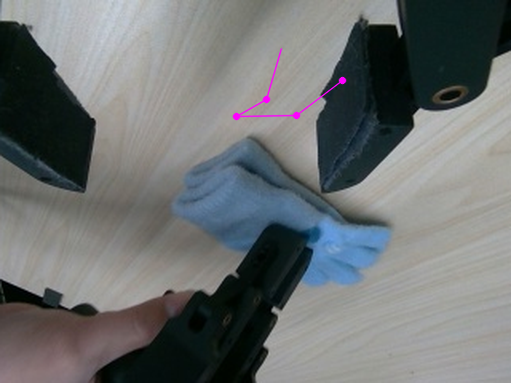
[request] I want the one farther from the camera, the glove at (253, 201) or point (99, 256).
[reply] point (99, 256)
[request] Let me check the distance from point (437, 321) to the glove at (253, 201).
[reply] 0.210 meters
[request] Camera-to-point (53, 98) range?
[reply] 0.080 meters
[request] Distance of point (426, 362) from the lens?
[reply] 0.348 meters
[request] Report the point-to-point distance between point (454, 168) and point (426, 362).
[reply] 0.254 meters
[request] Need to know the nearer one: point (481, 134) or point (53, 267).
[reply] point (481, 134)
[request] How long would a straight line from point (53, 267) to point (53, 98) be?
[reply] 0.333 meters
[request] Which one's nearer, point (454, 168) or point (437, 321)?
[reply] point (454, 168)
